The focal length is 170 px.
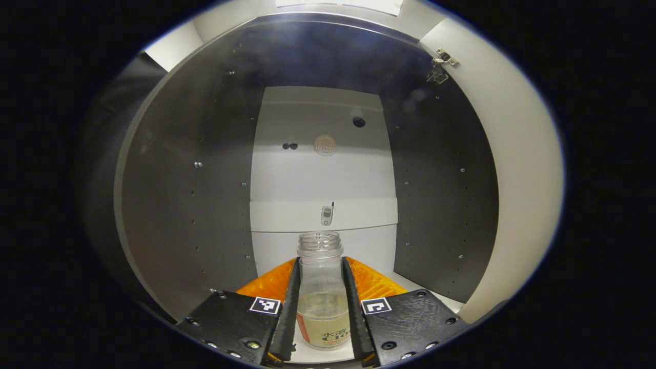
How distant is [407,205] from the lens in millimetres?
317

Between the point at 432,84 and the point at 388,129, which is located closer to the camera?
the point at 432,84

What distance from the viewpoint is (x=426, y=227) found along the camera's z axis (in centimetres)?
25.3

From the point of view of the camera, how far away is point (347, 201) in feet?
1.10

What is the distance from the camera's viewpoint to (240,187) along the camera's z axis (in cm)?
26.2

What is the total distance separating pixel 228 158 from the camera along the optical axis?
208 millimetres

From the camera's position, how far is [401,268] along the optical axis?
310 mm

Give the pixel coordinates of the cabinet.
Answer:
(184, 205)

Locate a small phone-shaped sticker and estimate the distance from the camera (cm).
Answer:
(326,214), 32.6 cm

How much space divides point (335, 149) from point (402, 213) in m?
0.22

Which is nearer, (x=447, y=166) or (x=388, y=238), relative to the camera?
(x=447, y=166)

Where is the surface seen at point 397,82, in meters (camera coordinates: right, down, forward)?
(0.175, -0.288, 0.301)

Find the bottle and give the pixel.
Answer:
(320, 292)

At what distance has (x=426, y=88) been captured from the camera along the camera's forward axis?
0.21 metres

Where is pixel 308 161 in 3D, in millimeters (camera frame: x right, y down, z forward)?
(-37, -58, 339)

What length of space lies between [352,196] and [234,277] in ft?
0.93

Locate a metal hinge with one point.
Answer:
[437, 68]

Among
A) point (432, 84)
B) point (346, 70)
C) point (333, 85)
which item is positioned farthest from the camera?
point (333, 85)

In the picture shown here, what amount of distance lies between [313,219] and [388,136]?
29.3 cm

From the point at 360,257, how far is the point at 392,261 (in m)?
0.09

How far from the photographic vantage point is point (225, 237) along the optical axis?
0.19 meters
